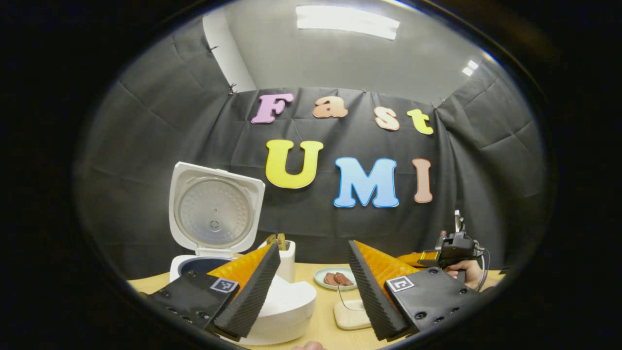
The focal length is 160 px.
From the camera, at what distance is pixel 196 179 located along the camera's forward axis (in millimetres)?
278

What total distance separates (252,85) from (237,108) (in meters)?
1.587

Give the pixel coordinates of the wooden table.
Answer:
(318, 326)

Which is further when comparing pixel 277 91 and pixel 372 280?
pixel 277 91

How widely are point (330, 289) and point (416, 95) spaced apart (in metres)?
2.941

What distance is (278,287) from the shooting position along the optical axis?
0.747ft

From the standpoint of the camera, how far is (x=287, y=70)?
180.9cm

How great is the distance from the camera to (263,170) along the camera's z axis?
0.869 meters

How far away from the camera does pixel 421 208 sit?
0.790 m

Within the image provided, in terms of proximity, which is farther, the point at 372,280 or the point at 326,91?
the point at 326,91

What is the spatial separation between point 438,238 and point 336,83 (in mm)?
2539

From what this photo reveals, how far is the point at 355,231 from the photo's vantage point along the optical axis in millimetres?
788

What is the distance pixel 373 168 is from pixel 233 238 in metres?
0.796

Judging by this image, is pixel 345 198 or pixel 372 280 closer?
pixel 372 280

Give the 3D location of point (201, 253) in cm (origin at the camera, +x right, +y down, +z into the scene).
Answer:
(-28.6, 21.5, 27.8)

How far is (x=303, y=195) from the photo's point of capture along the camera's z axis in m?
0.836

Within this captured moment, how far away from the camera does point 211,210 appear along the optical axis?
0.316m

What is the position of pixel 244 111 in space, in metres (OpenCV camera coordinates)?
(-0.521, -0.585, 0.991)
